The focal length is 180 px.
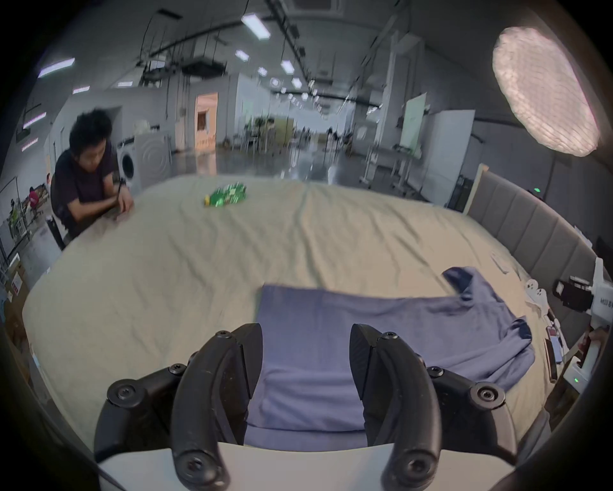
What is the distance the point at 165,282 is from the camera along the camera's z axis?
0.28m

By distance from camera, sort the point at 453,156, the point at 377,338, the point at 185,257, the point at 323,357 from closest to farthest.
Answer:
the point at 377,338 < the point at 323,357 < the point at 185,257 < the point at 453,156

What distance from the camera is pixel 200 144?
220.11 inches

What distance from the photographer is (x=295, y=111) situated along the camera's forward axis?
17.991ft

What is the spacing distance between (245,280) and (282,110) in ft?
23.64

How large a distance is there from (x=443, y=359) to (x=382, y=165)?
586.0 cm

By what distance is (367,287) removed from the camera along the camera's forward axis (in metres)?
0.34

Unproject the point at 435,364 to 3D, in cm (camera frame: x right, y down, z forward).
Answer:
(20.8, 19.2, 20.4)

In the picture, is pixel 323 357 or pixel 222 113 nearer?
pixel 323 357

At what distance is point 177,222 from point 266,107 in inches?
276.81

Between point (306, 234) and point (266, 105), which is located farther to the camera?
point (266, 105)

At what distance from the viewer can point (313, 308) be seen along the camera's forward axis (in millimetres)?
288

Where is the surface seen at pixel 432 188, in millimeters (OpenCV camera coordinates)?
(2273, -1055, 2692)

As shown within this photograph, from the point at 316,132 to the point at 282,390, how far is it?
7.24 meters

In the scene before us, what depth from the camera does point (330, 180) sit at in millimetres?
3041

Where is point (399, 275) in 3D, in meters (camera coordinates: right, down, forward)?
(0.213, 0.066, 0.382)

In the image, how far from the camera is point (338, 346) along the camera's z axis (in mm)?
237

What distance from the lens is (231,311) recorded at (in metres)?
0.26

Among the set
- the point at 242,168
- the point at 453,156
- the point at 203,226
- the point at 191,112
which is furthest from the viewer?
the point at 191,112

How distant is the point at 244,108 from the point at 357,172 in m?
4.95

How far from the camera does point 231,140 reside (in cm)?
531.4

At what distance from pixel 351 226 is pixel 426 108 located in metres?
4.62

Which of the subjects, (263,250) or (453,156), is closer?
(263,250)
